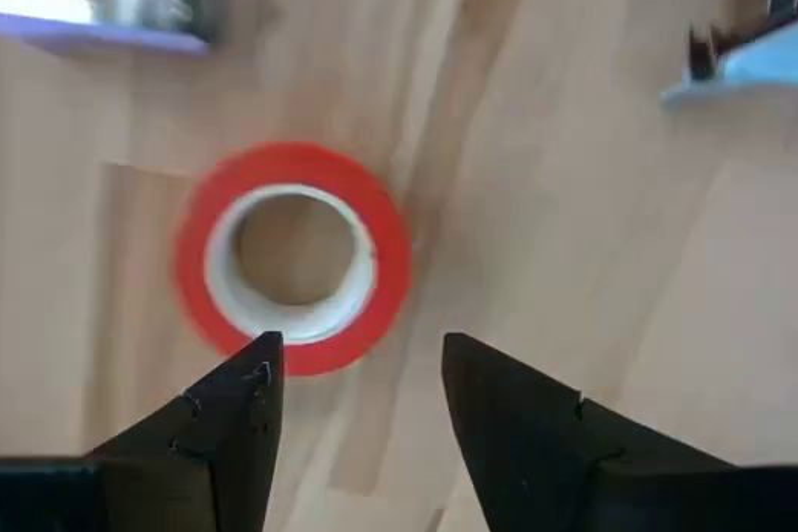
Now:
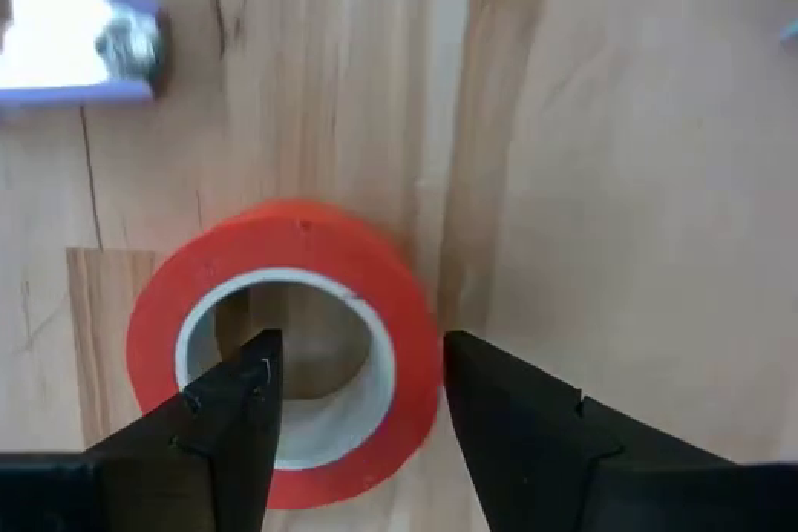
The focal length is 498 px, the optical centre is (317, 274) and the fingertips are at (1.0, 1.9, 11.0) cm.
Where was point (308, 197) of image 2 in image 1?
[318, 144]
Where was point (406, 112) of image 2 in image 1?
[395, 99]
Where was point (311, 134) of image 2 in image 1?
[322, 102]
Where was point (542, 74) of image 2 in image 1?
[497, 91]
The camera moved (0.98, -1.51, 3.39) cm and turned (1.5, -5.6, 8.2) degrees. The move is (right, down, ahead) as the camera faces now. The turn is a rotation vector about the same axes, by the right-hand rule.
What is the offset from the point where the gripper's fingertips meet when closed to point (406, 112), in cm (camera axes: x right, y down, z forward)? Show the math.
Match in image 1: (395, 99)
Lens distortion: small, but the point shifts too little to triangulate reliably
Estimated depth ≈ 11.1 cm
Right of the camera = (x - centre x) * depth / focal length = (406 - 317) * 11.1 / 498 = 2.0 cm
Down from the camera = (y - centre y) * depth / focal length = (112 - 274) * 11.1 / 498 = -3.6 cm
Offset = (right, down, depth) - fingertips = (2.0, -3.6, 11.1) - (1.0, 1.9, 11.0) = (1.0, -5.5, 0.1) cm
Between the fingers? no
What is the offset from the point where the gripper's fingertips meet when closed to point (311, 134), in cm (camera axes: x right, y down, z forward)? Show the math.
Match in image 1: (322, 102)
Lens distortion: small
With the camera's turn undone = (322, 102) rotated by (-1.5, 5.6, -8.2) degrees = (347, 113)
Shift in x = 347 - 311 = 36 px
Pixels from centre = 347 - 317 = 30 px
Depth = (focal length * move right - pixels from centre * move ahead) / shift = (498 * 0.98 - 30 * 3.39) / 36 = (488.04 - 101.7) / 36 = 386.34 / 36 = 10.7 cm
Right of the camera = (x - centre x) * depth / focal length = (311 - 317) * 10.7 / 498 = -0.1 cm
Down from the camera = (y - centre y) * depth / focal length = (134 - 274) * 10.7 / 498 = -3.0 cm
Offset = (right, down, depth) - fingertips = (-0.1, -3.0, 10.7) - (1.0, 1.9, 11.0) = (-1.1, -4.9, -0.3) cm
Between the fingers? no
